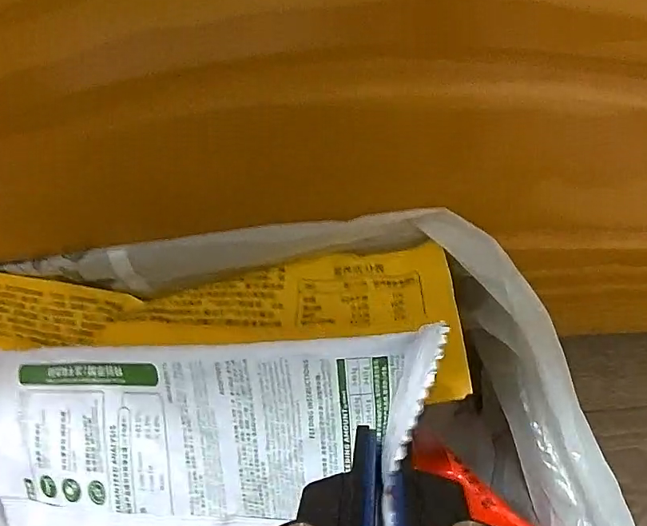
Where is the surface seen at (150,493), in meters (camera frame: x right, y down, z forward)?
(-0.054, 0.067, 0.131)

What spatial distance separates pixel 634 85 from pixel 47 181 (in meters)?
0.182

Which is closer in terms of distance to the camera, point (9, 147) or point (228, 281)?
point (9, 147)

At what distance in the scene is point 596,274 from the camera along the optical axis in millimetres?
195

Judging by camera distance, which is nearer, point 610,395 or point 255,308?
point 255,308

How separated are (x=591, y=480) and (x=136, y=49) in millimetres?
164

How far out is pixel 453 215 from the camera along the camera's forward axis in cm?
15.5

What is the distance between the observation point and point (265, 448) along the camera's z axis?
0.131 metres

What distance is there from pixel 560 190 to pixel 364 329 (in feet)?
0.261

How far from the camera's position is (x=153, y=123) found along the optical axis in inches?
5.09

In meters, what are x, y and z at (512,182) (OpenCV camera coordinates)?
(0.059, -0.026, 0.147)

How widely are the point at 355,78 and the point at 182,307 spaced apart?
3.94 inches

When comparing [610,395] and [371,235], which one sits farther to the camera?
[610,395]

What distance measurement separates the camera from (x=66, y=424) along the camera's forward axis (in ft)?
0.454

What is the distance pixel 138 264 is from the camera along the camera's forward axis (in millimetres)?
180

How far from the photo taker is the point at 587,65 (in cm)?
10.3

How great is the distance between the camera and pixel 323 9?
0.099 metres

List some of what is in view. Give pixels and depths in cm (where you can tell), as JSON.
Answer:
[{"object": "red wrapper", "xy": [474, 494]}, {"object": "white pouch", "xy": [195, 416], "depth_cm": 13.6}]
